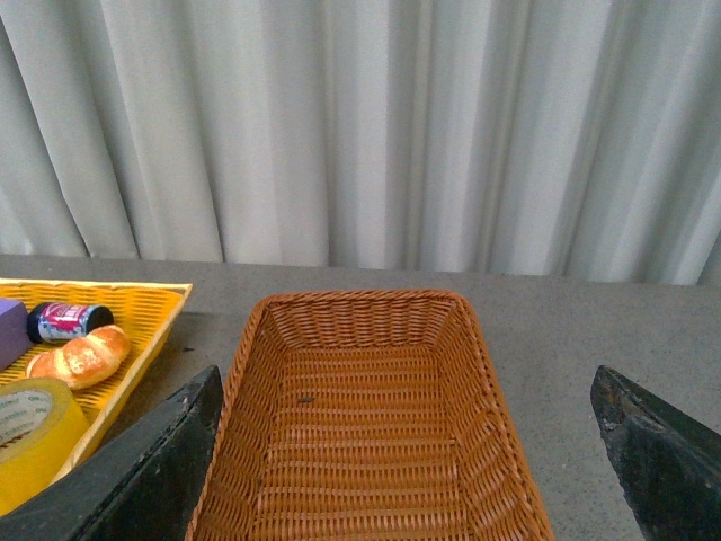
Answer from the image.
Prompt: I want to know how far the basket at (361, 428) is from the camera.
Response: approx. 42 centimeters

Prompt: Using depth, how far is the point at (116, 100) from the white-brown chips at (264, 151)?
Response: not found

